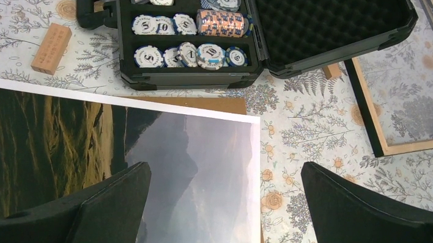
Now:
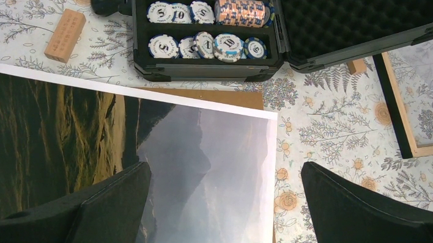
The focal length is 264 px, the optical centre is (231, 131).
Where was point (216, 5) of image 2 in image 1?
[197, 17]
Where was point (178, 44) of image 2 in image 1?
[162, 55]
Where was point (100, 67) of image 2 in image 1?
[87, 78]
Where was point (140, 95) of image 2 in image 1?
[127, 104]
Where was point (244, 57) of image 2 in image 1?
[226, 64]
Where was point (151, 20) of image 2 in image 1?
[136, 32]
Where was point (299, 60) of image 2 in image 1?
[277, 67]
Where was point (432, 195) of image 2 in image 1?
[408, 189]
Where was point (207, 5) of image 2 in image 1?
[189, 17]
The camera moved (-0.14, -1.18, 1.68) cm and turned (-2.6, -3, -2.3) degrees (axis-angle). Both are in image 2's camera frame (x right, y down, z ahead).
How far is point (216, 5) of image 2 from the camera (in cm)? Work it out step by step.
In image 1: (197, 17)
Lens distortion: small
With the camera's turn undone = (197, 17) rotated by (2.6, 3, 2.3) degrees = (215, 2)
Shift in y = 2 - 5 = -3 px, too small to triangulate
Depth by eye ≈ 36.8 cm
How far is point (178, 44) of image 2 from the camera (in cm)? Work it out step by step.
In image 1: (162, 55)
Lens distortion: small
With the camera's turn undone = (162, 55) rotated by (2.6, 3, 2.3) degrees = (179, 40)
Shift in y = 40 - 44 = -4 px, too small to triangulate
Depth by eye ≈ 36.4 cm
